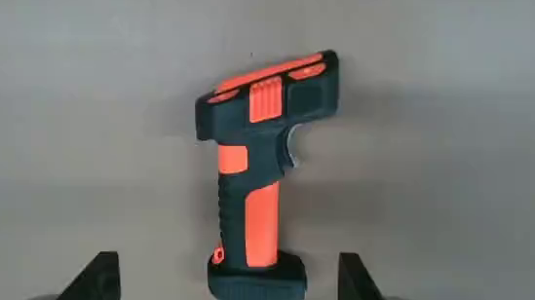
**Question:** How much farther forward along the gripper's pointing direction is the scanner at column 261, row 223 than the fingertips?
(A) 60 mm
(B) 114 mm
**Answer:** B

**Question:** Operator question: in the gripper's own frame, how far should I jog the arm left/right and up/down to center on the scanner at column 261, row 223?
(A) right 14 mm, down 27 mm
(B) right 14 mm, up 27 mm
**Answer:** A

